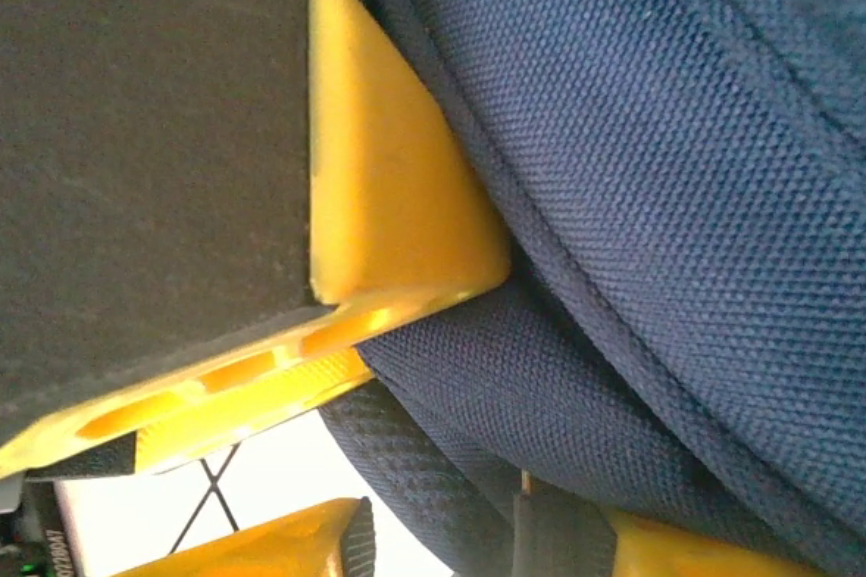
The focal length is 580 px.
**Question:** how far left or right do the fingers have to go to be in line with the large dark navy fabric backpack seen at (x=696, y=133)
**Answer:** Just about 1.9 centimeters to the right.

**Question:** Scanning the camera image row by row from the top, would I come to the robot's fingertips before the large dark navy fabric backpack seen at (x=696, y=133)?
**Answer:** No.

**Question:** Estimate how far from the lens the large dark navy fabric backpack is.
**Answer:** Roughly 5.4 centimeters from the viewpoint.

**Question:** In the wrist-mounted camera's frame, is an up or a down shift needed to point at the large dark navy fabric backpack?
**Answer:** It's up.

